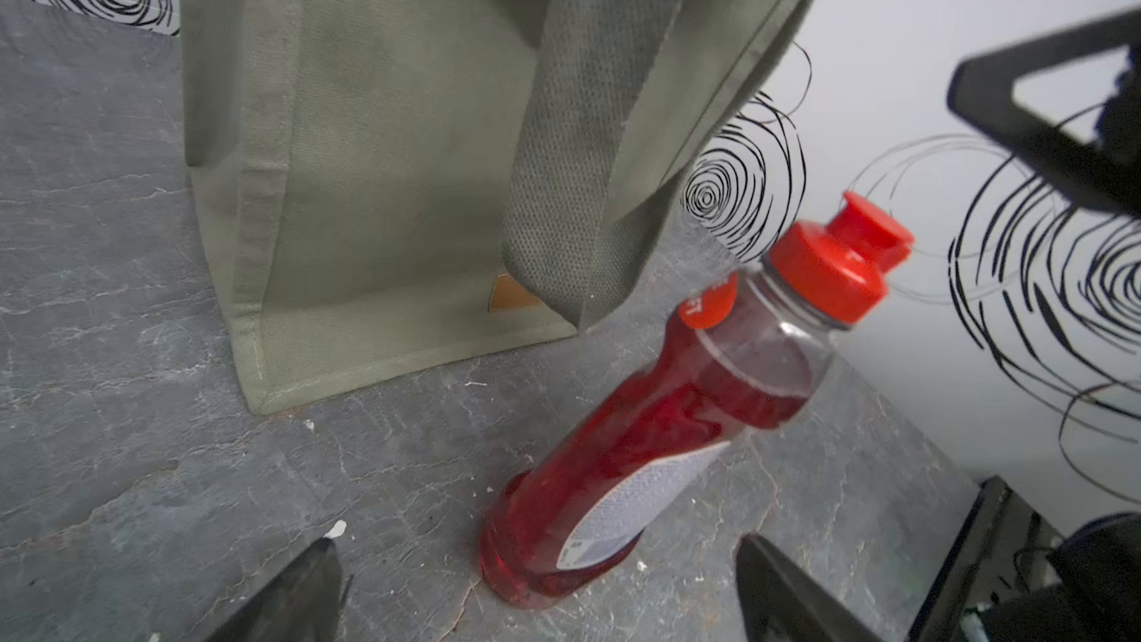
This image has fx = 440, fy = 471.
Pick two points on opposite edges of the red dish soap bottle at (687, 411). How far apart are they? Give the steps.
Physical size ~ 20.1 cm
Opposite edges: (506, 600), (881, 209)
Size in the image = sqrt((881 - 506)**2 + (600 - 209)**2) = 542 px
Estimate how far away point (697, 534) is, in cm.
28.3
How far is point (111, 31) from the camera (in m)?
0.410
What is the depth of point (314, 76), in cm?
13.9
